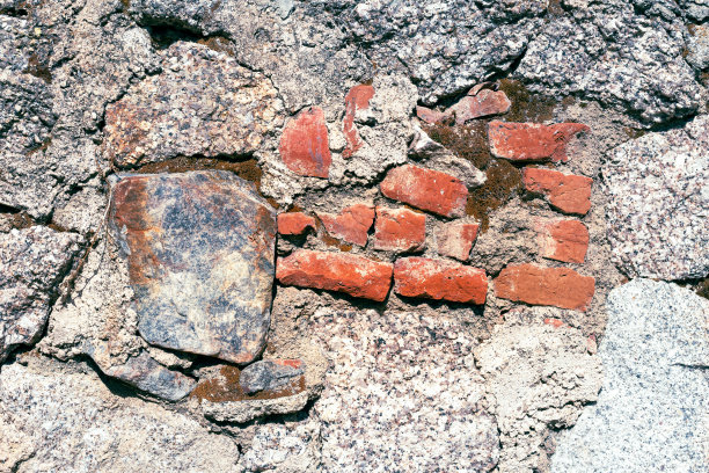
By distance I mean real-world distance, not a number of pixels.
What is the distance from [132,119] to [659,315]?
121cm

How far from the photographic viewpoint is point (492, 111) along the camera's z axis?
4.21 feet

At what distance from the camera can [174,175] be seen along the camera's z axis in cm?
122

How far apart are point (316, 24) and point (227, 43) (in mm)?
194

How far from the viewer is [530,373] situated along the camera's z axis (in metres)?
1.30

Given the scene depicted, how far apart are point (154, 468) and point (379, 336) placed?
1.82 feet

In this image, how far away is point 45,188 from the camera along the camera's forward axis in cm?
122

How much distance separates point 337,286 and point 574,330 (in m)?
0.53

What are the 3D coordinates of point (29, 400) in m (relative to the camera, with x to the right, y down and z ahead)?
(-0.67, 0.34, 1.21)

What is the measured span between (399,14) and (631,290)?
2.59ft

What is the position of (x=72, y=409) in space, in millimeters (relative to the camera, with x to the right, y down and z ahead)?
(-585, 359, 1225)

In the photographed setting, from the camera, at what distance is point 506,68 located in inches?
50.2

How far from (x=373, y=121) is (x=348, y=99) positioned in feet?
0.24

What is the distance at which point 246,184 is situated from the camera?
4.15 ft

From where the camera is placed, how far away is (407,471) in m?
1.27

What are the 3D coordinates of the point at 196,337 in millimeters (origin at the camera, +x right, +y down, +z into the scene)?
(-331, 212, 1235)

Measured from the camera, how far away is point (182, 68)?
4.09ft

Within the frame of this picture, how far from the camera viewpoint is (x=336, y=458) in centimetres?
127
